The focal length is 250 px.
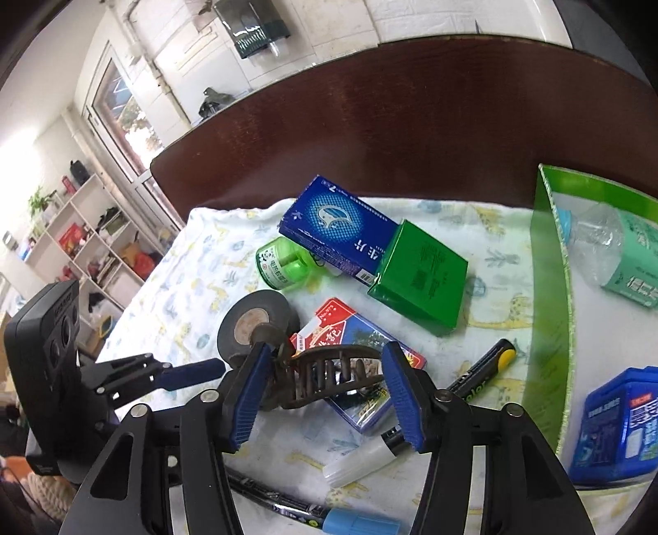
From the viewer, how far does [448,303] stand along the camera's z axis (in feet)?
0.481

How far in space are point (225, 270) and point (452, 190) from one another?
273 mm

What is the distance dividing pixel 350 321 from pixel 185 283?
0.888ft

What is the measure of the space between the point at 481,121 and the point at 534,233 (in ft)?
0.327

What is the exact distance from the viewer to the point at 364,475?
4.54 inches

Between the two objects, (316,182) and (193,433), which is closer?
(193,433)

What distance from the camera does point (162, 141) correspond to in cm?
98.8

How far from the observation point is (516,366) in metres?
0.121

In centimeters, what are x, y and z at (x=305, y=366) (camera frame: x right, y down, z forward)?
(-1.2, 4.8, 13.7)

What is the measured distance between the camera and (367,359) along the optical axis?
0.141 m

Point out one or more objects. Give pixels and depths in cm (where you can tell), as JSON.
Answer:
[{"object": "blue-capped pen", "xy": [317, 510]}, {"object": "bottle", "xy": [617, 255]}, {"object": "blue pack", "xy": [621, 428]}, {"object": "clip", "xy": [325, 379], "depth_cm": 13.6}, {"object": "green carton", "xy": [420, 276], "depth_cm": 14.8}, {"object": "green box", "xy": [555, 296]}]

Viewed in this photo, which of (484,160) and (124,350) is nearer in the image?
(484,160)

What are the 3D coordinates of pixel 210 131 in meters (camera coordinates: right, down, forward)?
(-0.149, -0.191, 0.257)

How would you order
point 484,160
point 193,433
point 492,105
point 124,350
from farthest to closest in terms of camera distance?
1. point 124,350
2. point 484,160
3. point 492,105
4. point 193,433

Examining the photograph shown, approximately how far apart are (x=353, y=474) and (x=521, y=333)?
13.9cm

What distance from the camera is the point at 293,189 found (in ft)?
0.930

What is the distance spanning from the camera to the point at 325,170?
24.3 cm

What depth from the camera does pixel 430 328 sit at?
151mm
